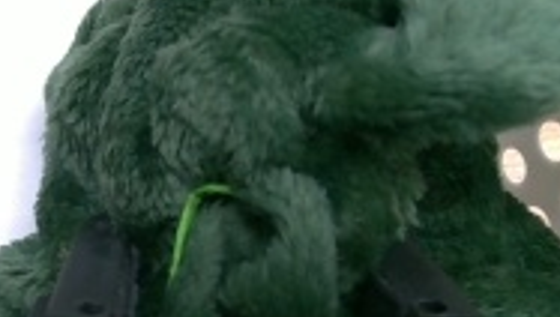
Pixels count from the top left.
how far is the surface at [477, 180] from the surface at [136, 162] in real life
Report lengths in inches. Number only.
2.0

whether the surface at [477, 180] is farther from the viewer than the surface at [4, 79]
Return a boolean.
false

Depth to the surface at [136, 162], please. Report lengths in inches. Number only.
3.3

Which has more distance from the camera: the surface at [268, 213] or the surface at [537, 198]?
surface at [537, 198]

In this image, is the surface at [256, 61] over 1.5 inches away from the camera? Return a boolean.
true

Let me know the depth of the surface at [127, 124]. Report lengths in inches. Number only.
3.3

